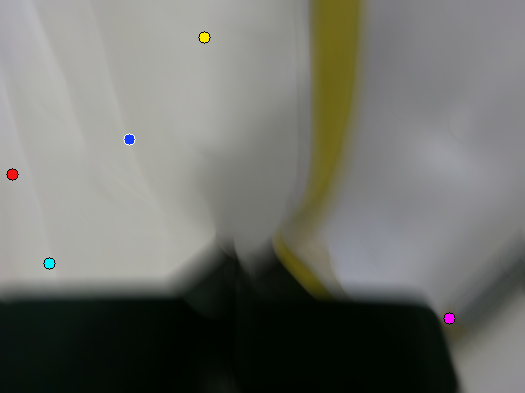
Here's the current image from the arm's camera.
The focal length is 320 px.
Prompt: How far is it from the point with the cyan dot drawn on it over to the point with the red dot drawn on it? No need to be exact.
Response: 0.10 metres

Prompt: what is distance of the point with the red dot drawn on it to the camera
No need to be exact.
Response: 0.34 metres

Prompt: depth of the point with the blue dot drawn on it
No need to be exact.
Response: 0.32 metres

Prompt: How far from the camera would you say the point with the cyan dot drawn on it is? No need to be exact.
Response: 0.36 metres

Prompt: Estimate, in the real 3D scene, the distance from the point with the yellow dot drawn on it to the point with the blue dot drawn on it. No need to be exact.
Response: 0.12 metres

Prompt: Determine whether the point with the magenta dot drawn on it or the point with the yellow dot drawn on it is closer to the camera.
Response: the point with the yellow dot drawn on it

